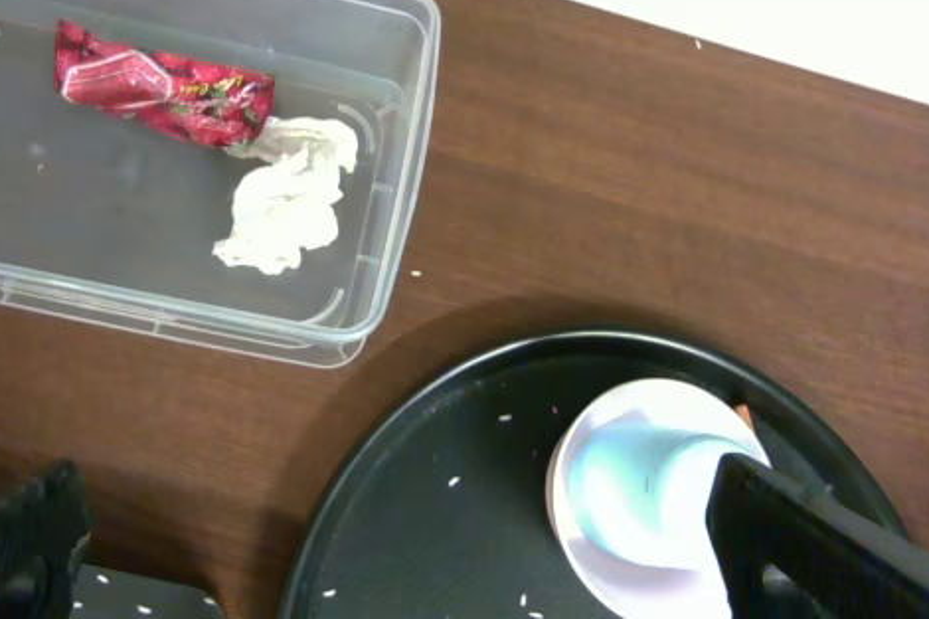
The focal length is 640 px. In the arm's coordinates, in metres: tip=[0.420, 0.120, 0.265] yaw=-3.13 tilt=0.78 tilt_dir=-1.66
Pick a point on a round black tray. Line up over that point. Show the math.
Round black tray: pixel (429, 542)
Spot straight below the gripper: (349, 479)
Gap right in the image ≈ 0.045 m
Gap up in the image ≈ -0.033 m
Image right, in the arm's axes = (cos(yaw), sin(yaw)) = (cos(-3.13), sin(-3.13)) = (-1.000, -0.012)
Image up, in the arm's axes = (-sin(yaw), cos(yaw)) = (0.012, -1.000)
Move = gap right * image right + gap up * image up = 0.045 * (-1.000, -0.012) + (-0.033) * (0.012, -1.000) = (-0.045, 0.032) m
Goal = tip + move = (0.420, 0.120) + (-0.045, 0.032) = (0.375, 0.152) m
Length of the move = sqrt((-0.045)^2 + 0.032^2) = 0.055 m
Lined up to begin with (within 0.02 m)? 0.055 >= 0.02, so no
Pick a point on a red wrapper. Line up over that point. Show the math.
Red wrapper: pixel (206, 101)
Spot straight below the gripper: (349, 479)
Gap right in the image ≈ -0.093 m
Gap up in the image ≈ 0.211 m
Image right, in the arm's axes = (cos(yaw), sin(yaw)) = (cos(-3.13), sin(-3.13)) = (-1.000, -0.012)
Image up, in the arm's axes = (-sin(yaw), cos(yaw)) = (0.012, -1.000)
Move = gap right * image right + gap up * image up = -0.093 * (-1.000, -0.012) + 0.211 * (0.012, -1.000) = (0.096, -0.210) m
Goal = tip + move = (0.420, 0.120) + (0.096, -0.210) = (0.516, -0.090) m
Length of the move = sqrt(0.096^2 + (-0.210)^2) = 0.231 m
Lined up to begin with (within 0.02 m)? 0.231 >= 0.02, so no
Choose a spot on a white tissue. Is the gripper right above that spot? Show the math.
White tissue: pixel (289, 190)
Spot straight below the gripper: (349, 479)
Gap right in the image ≈ -0.039 m
Gap up in the image ≈ 0.153 m
Image right, in the arm's axes = (cos(yaw), sin(yaw)) = (cos(-3.13), sin(-3.13)) = (-1.000, -0.012)
Image up, in the arm's axes = (-sin(yaw), cos(yaw)) = (0.012, -1.000)
Move = gap right * image right + gap up * image up = -0.039 * (-1.000, -0.012) + 0.153 * (0.012, -1.000) = (0.041, -0.153) m
Goal = tip + move = (0.420, 0.120) + (0.041, -0.153) = (0.461, -0.033) m
Length of the move = sqrt(0.041^2 + (-0.153)^2) = 0.158 m
Lined up (within 0.02 m)? 0.158 >= 0.02, so no
